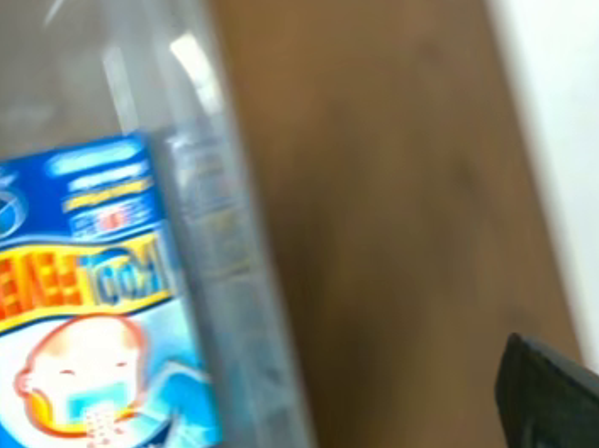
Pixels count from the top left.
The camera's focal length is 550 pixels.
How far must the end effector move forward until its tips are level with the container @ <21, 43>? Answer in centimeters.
Approximately 21.9 cm.
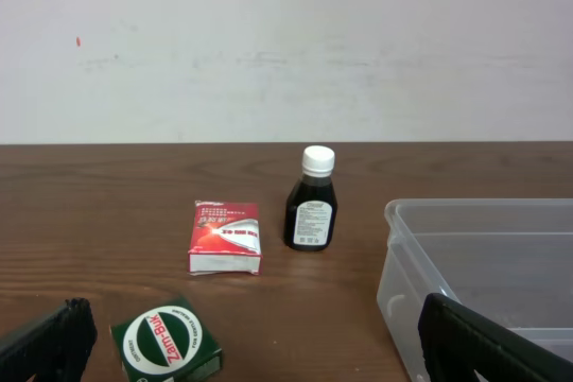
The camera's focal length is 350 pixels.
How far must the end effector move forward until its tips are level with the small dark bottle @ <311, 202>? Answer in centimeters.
Approximately 23.1 cm.
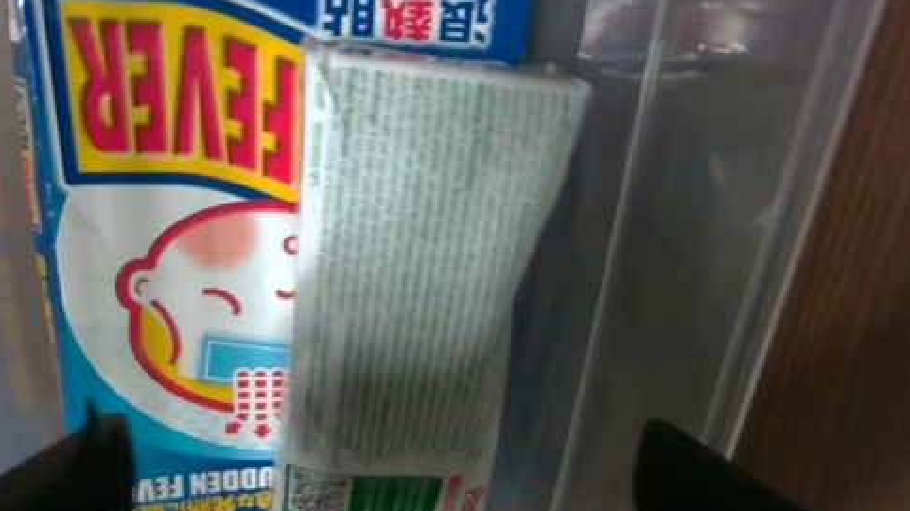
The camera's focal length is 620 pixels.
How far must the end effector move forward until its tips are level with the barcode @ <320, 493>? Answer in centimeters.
Approximately 3.0 cm.
